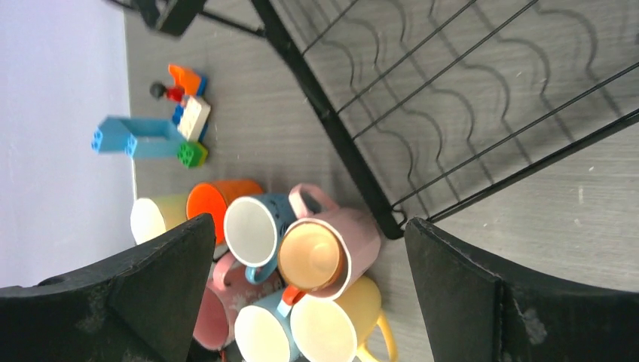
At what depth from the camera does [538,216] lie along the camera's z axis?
0.32 metres

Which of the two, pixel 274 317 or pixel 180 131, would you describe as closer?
pixel 274 317

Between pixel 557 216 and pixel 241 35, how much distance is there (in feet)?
1.51

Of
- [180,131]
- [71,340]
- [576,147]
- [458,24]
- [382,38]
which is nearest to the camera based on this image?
[71,340]

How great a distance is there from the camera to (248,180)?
1.619ft

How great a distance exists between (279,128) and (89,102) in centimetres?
46.6

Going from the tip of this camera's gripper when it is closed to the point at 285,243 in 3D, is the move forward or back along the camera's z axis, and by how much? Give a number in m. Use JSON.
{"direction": "forward", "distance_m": 0.176}

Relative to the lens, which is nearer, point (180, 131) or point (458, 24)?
point (458, 24)

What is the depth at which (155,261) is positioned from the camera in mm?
94

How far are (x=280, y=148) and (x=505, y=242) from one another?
0.991ft

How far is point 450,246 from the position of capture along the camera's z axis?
105 millimetres

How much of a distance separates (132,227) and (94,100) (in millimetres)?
354

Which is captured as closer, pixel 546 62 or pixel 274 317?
pixel 546 62

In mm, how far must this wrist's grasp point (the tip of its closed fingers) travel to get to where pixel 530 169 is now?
235

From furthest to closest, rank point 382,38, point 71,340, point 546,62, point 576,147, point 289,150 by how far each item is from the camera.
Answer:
point 289,150 → point 382,38 → point 546,62 → point 576,147 → point 71,340

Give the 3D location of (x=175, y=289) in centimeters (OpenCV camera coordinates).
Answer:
(-4.6, 3.5, 10.8)

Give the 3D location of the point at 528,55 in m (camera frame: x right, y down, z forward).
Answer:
(0.191, -0.116, 0.289)

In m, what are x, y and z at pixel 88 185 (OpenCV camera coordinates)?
(-0.475, 0.002, 0.676)

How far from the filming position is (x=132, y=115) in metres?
0.65

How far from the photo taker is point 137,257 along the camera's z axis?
0.09m

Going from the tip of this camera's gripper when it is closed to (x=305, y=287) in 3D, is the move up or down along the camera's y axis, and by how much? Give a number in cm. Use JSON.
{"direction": "down", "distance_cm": 7.8}

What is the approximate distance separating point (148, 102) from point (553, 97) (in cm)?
63.1

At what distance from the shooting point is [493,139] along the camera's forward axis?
1.022 ft

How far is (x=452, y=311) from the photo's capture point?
0.10 m

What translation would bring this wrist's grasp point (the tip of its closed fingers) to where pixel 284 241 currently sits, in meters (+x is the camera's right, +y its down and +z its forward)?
(-0.028, 0.039, 0.176)

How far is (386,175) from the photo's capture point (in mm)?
372

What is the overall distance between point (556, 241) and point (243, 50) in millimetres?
459
